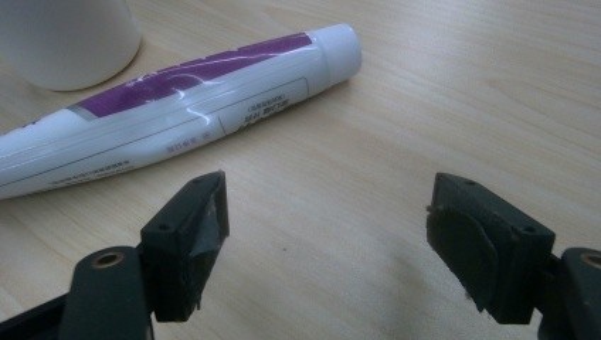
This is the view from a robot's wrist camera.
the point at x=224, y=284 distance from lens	4.7 inches
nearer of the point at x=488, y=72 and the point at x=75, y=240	the point at x=75, y=240
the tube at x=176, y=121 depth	5.3 inches
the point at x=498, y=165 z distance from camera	5.5 inches
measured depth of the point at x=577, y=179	5.3 inches
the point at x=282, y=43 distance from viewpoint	5.7 inches
